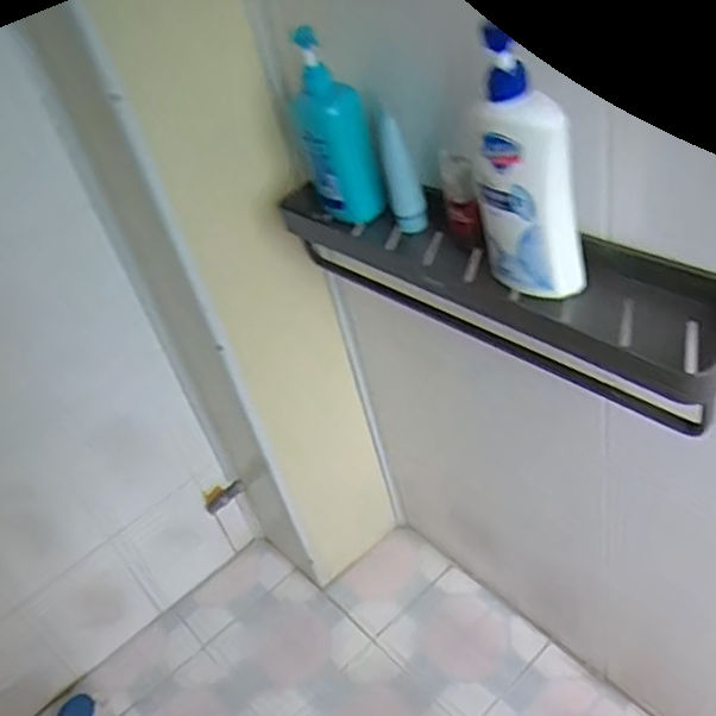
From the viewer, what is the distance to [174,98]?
0.847 meters

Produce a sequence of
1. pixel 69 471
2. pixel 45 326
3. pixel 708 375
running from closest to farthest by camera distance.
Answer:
pixel 708 375 < pixel 45 326 < pixel 69 471

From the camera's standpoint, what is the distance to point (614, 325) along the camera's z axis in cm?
68.5

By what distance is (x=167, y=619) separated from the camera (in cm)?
155.7

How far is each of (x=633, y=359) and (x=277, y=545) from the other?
111.7 centimetres

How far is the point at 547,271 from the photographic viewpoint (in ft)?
2.335

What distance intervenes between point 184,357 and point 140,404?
0.150 meters

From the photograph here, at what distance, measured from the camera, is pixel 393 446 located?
1.566 meters

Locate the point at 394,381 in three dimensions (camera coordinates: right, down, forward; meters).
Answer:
(0.074, 0.047, 1.500)

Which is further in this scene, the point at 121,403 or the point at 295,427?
the point at 295,427

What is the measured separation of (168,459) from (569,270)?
0.996 m

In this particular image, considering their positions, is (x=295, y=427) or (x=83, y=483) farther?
(x=295, y=427)

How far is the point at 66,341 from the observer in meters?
1.210

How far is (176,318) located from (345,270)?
1.608 feet

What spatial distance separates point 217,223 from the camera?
42.19 inches

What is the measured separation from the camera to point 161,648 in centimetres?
151.9

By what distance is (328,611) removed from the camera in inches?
59.73

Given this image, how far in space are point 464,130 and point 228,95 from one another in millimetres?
312

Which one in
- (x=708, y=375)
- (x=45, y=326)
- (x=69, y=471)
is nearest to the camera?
(x=708, y=375)

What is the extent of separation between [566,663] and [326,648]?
459mm

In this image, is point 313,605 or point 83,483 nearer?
point 83,483

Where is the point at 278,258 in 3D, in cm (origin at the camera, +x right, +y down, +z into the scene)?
(-13.3, -16.7, 123.7)

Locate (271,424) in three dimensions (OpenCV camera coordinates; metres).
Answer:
(-0.175, 0.134, 1.493)
